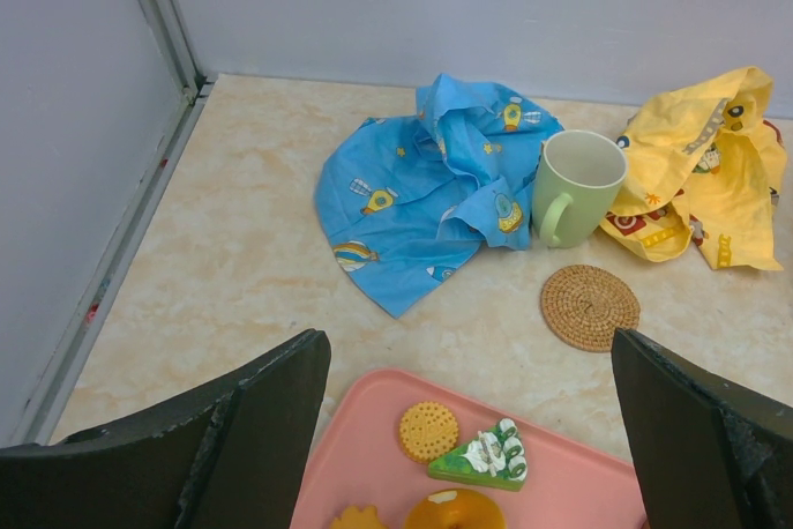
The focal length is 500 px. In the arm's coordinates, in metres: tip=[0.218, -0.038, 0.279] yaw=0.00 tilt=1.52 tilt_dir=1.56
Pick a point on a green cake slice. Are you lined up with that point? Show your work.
Green cake slice: pixel (486, 462)
Spot straight below the gripper: (433, 515)
Error right in the image ≈ 0.036 m
Error up in the image ≈ 0.036 m
Image right, in the arm's axes = (cos(yaw), sin(yaw)) = (cos(0.00), sin(0.00)) = (1.000, 0.000)
Image up, in the arm's axes = (-sin(yaw), cos(yaw)) = (0.000, 1.000)
Move = error right · image right + error up · image up = 0.036 · (1.000, 0.000) + 0.036 · (0.000, 1.000) = (0.036, 0.036) m
Goal = tip + move = (0.218, -0.038) + (0.036, 0.036) = (0.254, -0.002) m
Distance to move = √(0.036² + 0.036²) = 0.051 m
Lined up (within 0.02 m)? 0.051 ≥ 0.02, so no
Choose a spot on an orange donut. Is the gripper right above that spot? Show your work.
Orange donut: pixel (455, 524)
Spot straight below the gripper: (433, 515)
Error right in the image ≈ 0.015 m
Error up in the image ≈ -0.005 m
Image right, in the arm's axes = (cos(yaw), sin(yaw)) = (cos(0.00), sin(0.00)) = (1.000, 0.000)
Image up, in the arm's axes = (-sin(yaw), cos(yaw)) = (0.000, 1.000)
Move = error right · image right + error up · image up = 0.015 · (1.000, 0.000) + (-0.005) · (0.000, 1.000) = (0.015, -0.005) m
Goal = tip + move = (0.218, -0.038) + (0.015, -0.005) = (0.233, -0.043) m
Distance to move = √(0.015² + (-0.005)²) = 0.016 m
Lined up (within 0.02 m)? 0.016 < 0.02, so yes
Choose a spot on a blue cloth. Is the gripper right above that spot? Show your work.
Blue cloth: pixel (428, 176)
Spot straight below the gripper: (433, 515)
Error right in the image ≈ -0.019 m
Error up in the image ≈ 0.347 m
Image right, in the arm's axes = (cos(yaw), sin(yaw)) = (cos(0.00), sin(0.00)) = (1.000, 0.000)
Image up, in the arm's axes = (-sin(yaw), cos(yaw)) = (0.000, 1.000)
Move = error right · image right + error up · image up = -0.019 · (1.000, 0.000) + 0.347 · (0.000, 1.000) = (-0.019, 0.347) m
Goal = tip + move = (0.218, -0.038) + (-0.019, 0.347) = (0.199, 0.309) m
Distance to move = √((-0.019)² + 0.347²) = 0.348 m
Lined up (within 0.02 m)? 0.348 ≥ 0.02, so no
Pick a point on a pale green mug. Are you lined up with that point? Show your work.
Pale green mug: pixel (598, 168)
Spot straight below the gripper: (433, 515)
Error right in the image ≈ 0.149 m
Error up in the image ≈ 0.312 m
Image right, in the arm's axes = (cos(yaw), sin(yaw)) = (cos(0.00), sin(0.00)) = (1.000, 0.000)
Image up, in the arm's axes = (-sin(yaw), cos(yaw)) = (0.000, 1.000)
Move = error right · image right + error up · image up = 0.149 · (1.000, 0.000) + 0.312 · (0.000, 1.000) = (0.149, 0.312) m
Goal = tip + move = (0.218, -0.038) + (0.149, 0.312) = (0.367, 0.274) m
Distance to move = √(0.149² + 0.312²) = 0.346 m
Lined up (within 0.02 m)? 0.346 ≥ 0.02, so no
